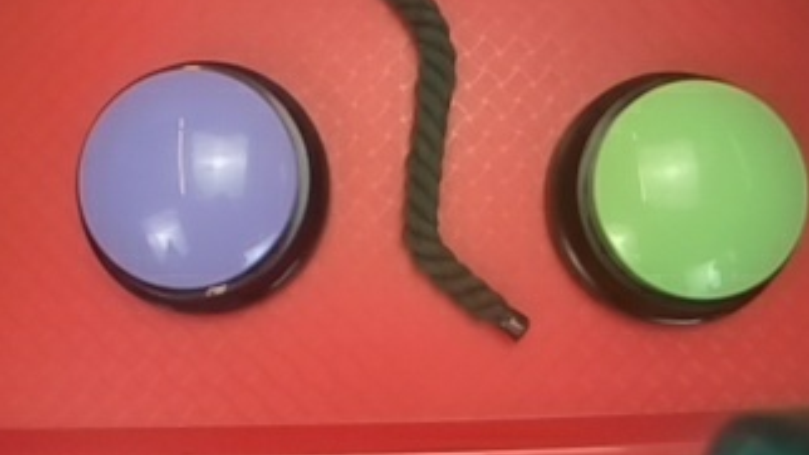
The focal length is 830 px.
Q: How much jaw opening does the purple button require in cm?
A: 8.1
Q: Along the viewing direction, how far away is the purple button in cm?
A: 26.5
